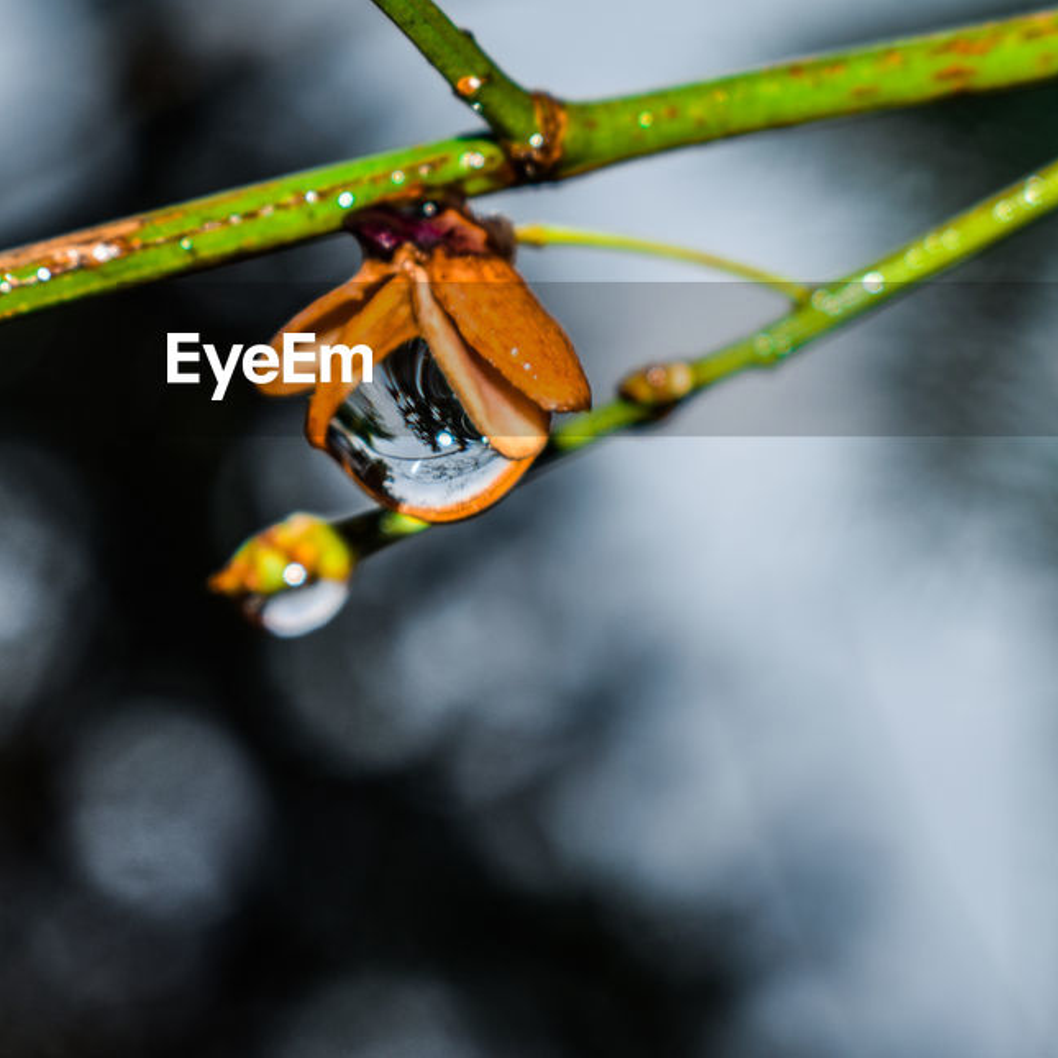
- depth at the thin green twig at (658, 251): 7.4 centimetres
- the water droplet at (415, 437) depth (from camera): 6.6 centimetres
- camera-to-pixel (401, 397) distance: 6.5 centimetres
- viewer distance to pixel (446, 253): 6.0 centimetres
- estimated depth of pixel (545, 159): 5.9 centimetres
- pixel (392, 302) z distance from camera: 6.1 centimetres
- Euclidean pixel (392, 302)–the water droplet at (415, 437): 0.7 centimetres
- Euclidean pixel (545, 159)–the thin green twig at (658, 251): 1.6 centimetres
